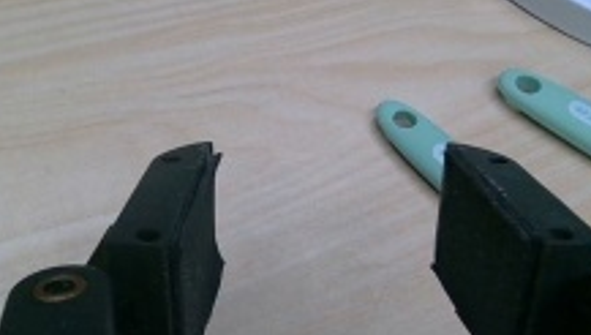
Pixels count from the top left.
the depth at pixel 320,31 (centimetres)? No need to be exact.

Close to 20 cm.

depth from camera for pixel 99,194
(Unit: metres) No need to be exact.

It's roughly 0.16 m from the lens.

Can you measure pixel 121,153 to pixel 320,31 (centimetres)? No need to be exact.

Straight line: 8 cm.

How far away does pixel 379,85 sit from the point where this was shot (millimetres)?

That's 190 mm.

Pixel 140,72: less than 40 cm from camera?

Yes.

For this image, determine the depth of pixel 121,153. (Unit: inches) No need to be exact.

6 in, roughly.

